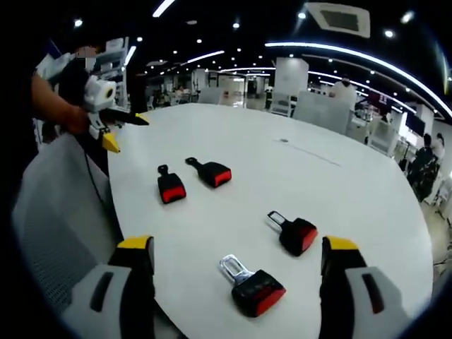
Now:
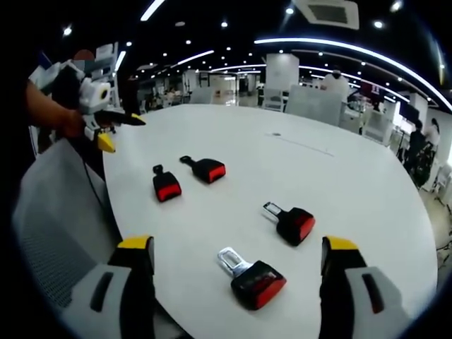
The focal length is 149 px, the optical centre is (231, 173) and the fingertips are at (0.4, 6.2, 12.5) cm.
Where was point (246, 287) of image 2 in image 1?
[247, 295]
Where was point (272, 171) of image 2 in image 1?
[278, 179]
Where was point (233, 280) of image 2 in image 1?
[234, 288]
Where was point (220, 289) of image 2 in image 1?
[221, 296]
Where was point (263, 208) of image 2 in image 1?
[267, 217]
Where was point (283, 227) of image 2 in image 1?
[286, 237]
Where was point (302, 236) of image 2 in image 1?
[304, 247]
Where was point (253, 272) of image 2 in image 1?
[254, 280]
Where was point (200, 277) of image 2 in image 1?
[201, 283]
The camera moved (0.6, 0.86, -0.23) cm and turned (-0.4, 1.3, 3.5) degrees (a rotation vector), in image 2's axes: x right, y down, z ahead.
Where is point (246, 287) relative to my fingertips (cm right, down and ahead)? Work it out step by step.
Same point in image 1: (247, 295)
Lens distortion: too large to triangulate
Depth ≈ 12.0 cm
Right of the camera ≈ 1.5 cm
Down from the camera ≈ 11.7 cm
Offset = (right, down, depth) - fingertips = (1.5, 11.7, 12.0) - (0.4, 6.2, 12.5) = (1.1, 5.5, -0.5) cm
Is that point where the fingertips would close? no
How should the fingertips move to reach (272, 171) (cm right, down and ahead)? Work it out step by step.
Same point in image 1: (278, 179)
Lens distortion: small
Corrected for the turn = (278, 179) rotated by (0.4, -1.3, -3.5) degrees = (275, 175)
Disparity in y = 175 - 171 = 4 px, too small to triangulate
Depth ≈ 35.1 cm
Right of the camera ≈ 10.0 cm
Down from the camera ≈ -0.3 cm
Offset = (right, down, depth) - fingertips = (10.0, -0.3, 35.1) - (0.4, 6.2, 12.5) = (9.6, -6.5, 22.6) cm
Is that point where the fingertips would close? no
